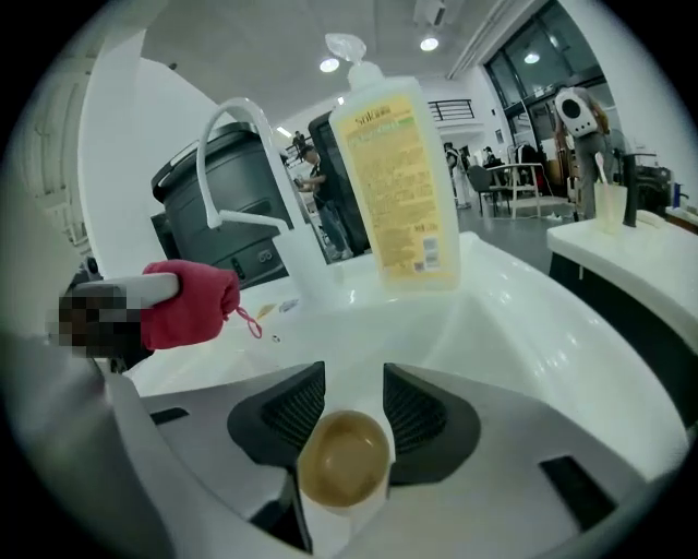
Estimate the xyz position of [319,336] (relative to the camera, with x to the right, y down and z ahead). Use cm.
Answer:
(-5.0, 8.1, 23.6)

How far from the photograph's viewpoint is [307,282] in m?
0.23

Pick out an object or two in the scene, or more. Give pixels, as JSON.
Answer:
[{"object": "bowl", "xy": [344, 460]}]

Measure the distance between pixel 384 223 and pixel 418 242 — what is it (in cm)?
3.9

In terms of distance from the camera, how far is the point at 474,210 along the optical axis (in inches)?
94.03

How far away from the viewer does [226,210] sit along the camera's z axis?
18.27 inches

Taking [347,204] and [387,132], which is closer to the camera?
[387,132]

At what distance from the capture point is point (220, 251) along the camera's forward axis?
508mm

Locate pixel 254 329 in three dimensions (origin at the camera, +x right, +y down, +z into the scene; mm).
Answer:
(-176, 84, 266)

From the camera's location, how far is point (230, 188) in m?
0.45

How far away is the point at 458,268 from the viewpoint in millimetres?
153

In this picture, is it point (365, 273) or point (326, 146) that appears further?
point (326, 146)

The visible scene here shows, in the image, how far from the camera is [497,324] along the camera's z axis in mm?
109

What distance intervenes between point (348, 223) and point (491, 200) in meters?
3.15

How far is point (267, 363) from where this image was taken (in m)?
0.28

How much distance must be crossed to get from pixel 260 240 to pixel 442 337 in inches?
23.58

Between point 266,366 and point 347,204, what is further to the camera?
point 347,204

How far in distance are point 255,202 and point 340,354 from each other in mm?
558
